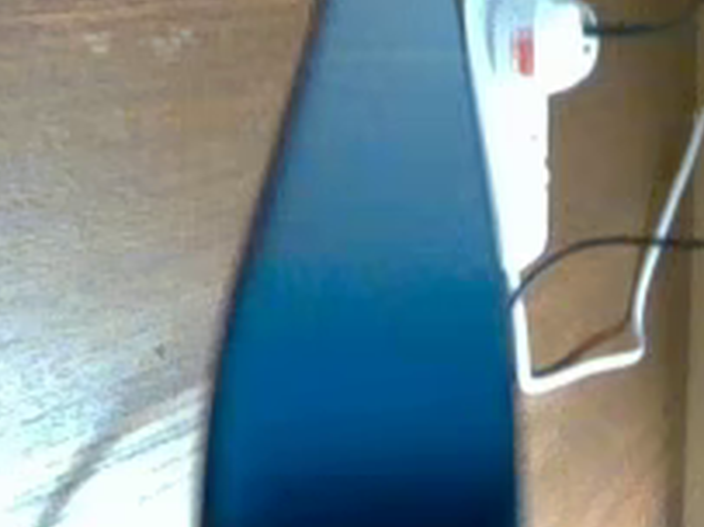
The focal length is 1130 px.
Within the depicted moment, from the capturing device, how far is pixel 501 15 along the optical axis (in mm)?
581

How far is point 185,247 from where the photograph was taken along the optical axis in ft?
1.432

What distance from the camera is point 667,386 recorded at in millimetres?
956

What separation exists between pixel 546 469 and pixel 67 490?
0.429 m

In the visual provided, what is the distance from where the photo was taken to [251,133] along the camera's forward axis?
46.2 cm

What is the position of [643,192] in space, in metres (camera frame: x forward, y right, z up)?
(0.856, 0.224, 0.055)

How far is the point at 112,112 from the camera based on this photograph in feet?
1.304

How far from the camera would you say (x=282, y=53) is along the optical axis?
0.471 m

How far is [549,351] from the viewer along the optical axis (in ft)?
2.432

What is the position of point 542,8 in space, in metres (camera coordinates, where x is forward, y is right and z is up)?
(0.568, 0.098, 0.131)

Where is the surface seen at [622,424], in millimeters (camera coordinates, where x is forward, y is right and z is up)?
(875, 211, -125)

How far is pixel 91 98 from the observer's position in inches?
15.32

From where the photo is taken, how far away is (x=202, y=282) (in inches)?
17.66
